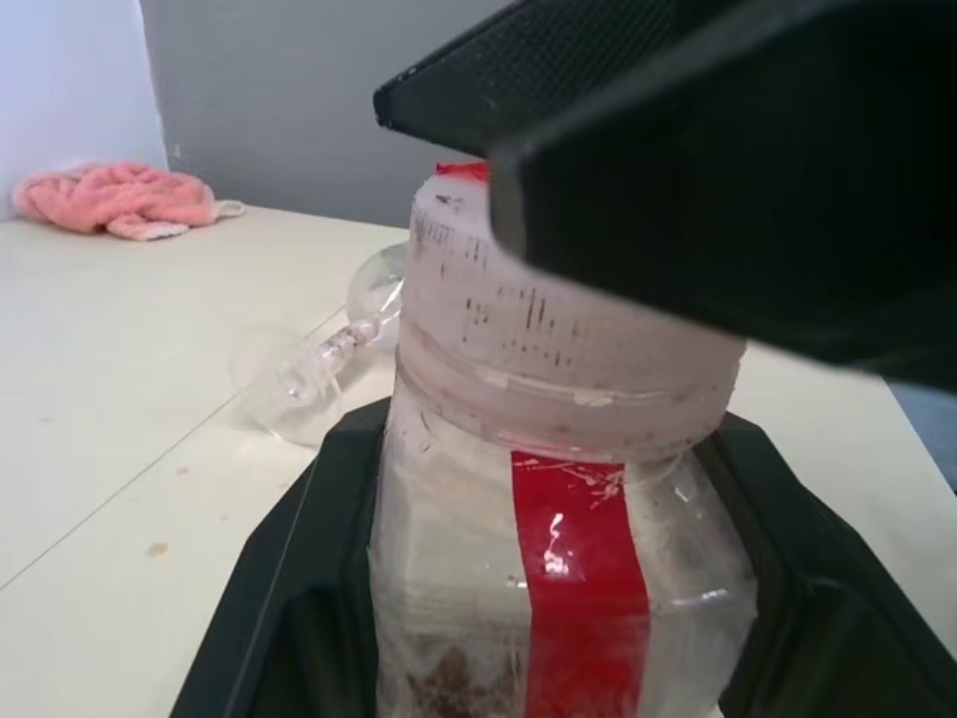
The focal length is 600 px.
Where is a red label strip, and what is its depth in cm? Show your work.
Position in the image: (583, 569)
Opposite edges: (528, 587), (643, 580)
Apparent size = sqrt((643 - 528)^2 + (587 - 580)^2) = 115 px
Actual size: about 1.1 cm
Distance = focal length * actual size / apparent size = 600 * 1.1 / 115 = 5.7 cm
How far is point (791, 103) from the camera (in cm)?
4.7
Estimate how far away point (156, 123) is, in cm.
76.9
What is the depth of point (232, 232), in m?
0.621
